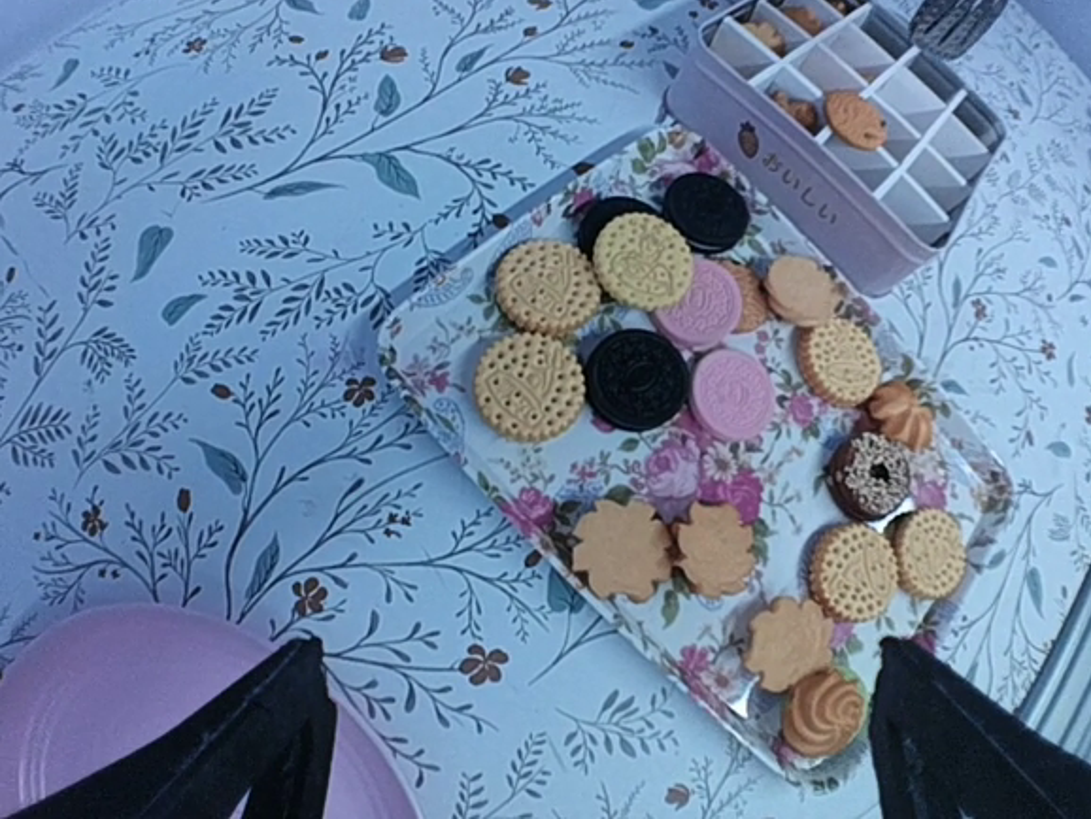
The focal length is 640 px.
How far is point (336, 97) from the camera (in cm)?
31.2
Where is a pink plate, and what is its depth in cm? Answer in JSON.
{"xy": [116, 676], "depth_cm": 18.4}
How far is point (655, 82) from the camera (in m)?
0.368
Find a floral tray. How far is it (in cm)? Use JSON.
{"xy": [438, 336], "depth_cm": 27.8}
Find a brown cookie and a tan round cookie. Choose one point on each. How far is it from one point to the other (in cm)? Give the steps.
Brown cookie: at (623, 546), depth ≈ 25.1 cm
Tan round cookie: at (531, 389), depth ≈ 26.8 cm
Gap in the image plane ≈ 7.3 cm
Depth gap = 26.8 − 25.1 = 1.7 cm
Total distance = √(gap in the image plane² + depth gap²) = √(7.3² + 1.7²) = 7.5 cm
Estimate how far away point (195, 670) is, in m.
0.197
